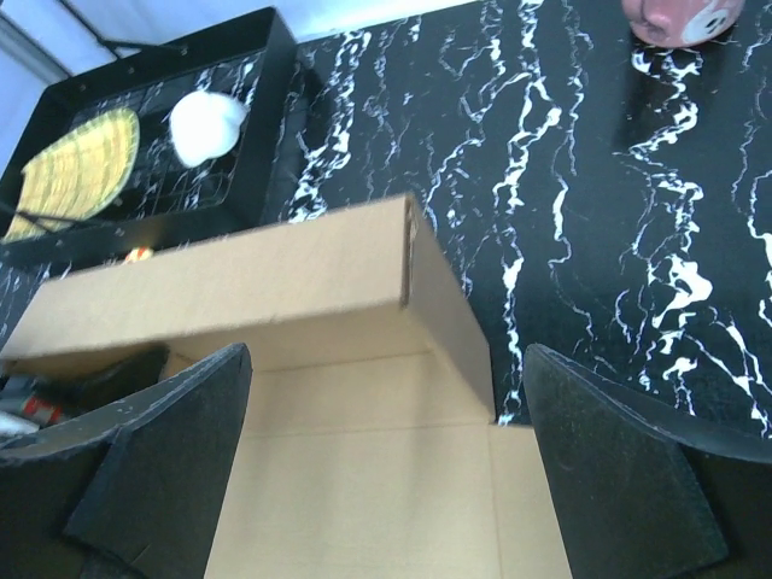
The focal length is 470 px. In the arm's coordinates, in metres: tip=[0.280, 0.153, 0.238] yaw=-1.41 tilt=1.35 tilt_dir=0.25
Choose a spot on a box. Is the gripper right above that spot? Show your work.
Box: pixel (376, 471)
Where the gripper would land: (507, 451)
Error right in the image ≈ -0.098 m
Error up in the image ≈ -0.008 m
Image right, in the arm's axes = (cos(yaw), sin(yaw)) = (cos(-1.41), sin(-1.41)) = (0.160, -0.987)
Image up, in the arm's axes = (-sin(yaw), cos(yaw)) = (0.987, 0.160)
Move = error right × image right + error up × image up = -0.098 × (0.160, -0.987) + (-0.008) × (0.987, 0.160) = (-0.024, 0.095) m
New position = tip + move = (0.280, 0.153) + (-0.024, 0.095) = (0.256, 0.248) m
Distance to move = √((-0.024)² + 0.095²) = 0.098 m
Lined up (within 0.02 m)? 0.098 ≥ 0.02, so no
